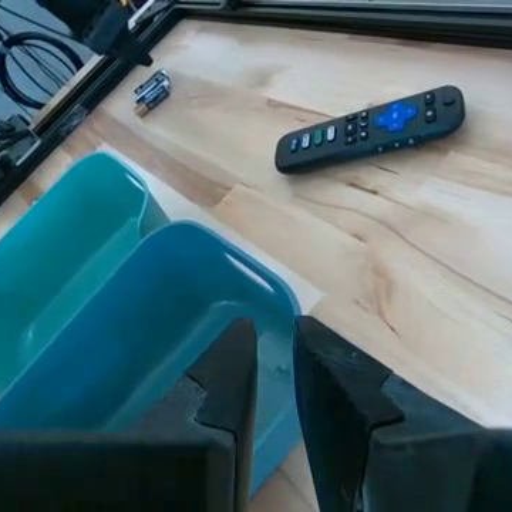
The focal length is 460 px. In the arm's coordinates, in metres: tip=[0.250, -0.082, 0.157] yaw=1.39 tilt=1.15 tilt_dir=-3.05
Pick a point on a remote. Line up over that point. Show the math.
Remote: pixel (411, 121)
Spot straight below the gripper: (430, 496)
Error right in the image ≈ 0.057 m (measured parallel to the ground, though from here the point appears left of the landing spot)
Error up in the image ≈ 0.226 m
Image right, in the arm's axes = (cos(yaw), sin(yaw)) = (cos(1.39), sin(1.39)) = (0.180, 0.984)
Image up, in the arm's axes = (-sin(yaw), cos(yaw)) = (-0.984, 0.180)
Move = error right × image right + error up × image up = 0.057 × (0.180, 0.984) + 0.226 × (-0.984, 0.180) = (-0.212, 0.097) m
New position = tip + move = (0.250, -0.082) + (-0.212, 0.097) = (0.038, 0.015) m
Length of the move = √((-0.212)² + 0.097²) = 0.233 m
Lined up before the move (within 0.02 m)? 0.233 ≥ 0.02, so no
